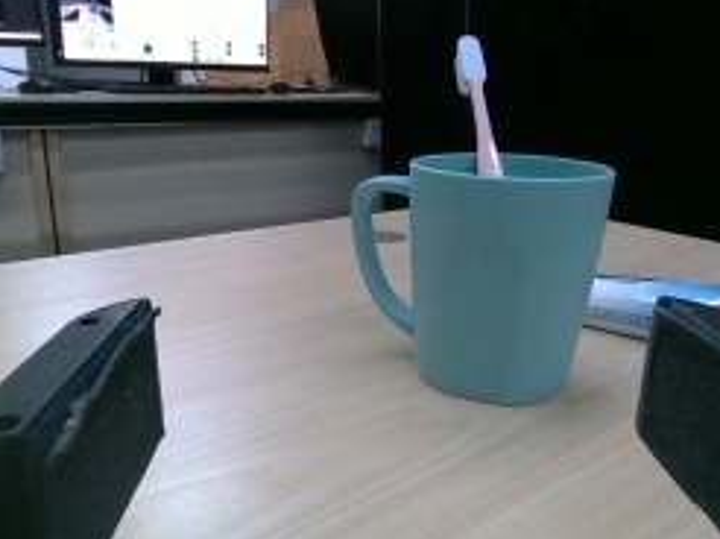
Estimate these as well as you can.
If the cup drifted to the right in the image, would it gain clearance from the tube?
A: yes
B: no
Answer: B: no
Is it accurate to tell a viewer of this photo that the cup sits on the right side of the tube?
A: yes
B: no
Answer: B: no
